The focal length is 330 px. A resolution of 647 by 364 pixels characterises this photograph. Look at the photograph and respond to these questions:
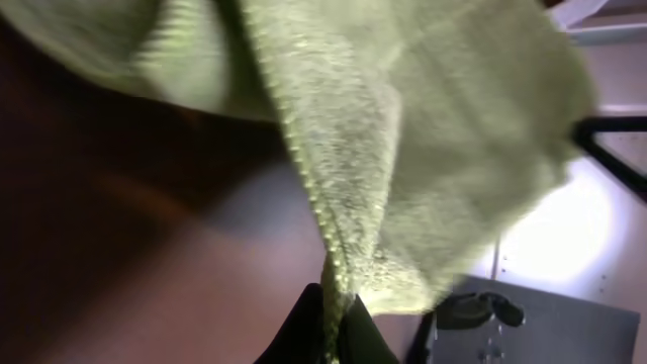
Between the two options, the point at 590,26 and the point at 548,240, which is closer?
the point at 590,26

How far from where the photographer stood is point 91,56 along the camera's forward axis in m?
0.065

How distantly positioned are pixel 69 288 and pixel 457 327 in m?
2.146

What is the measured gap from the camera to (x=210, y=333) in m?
0.119

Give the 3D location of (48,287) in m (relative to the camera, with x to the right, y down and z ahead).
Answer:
(-0.061, 0.023, 0.071)

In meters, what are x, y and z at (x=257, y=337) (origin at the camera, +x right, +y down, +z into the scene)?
(-0.031, 0.069, 0.146)

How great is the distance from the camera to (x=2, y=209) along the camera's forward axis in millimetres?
63

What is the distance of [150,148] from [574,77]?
9.58 inches

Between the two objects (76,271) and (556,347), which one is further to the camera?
(556,347)

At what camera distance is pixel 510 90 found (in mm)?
212

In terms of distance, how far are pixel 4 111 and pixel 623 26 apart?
2.449 metres

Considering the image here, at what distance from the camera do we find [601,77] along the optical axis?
2.422 metres

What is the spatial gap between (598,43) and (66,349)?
323.4 cm

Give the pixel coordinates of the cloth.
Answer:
[425,131]

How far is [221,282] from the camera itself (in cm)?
12.1

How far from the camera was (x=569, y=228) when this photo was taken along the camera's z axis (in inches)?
131.10

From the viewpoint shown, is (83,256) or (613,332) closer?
(83,256)

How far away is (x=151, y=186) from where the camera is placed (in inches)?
3.59
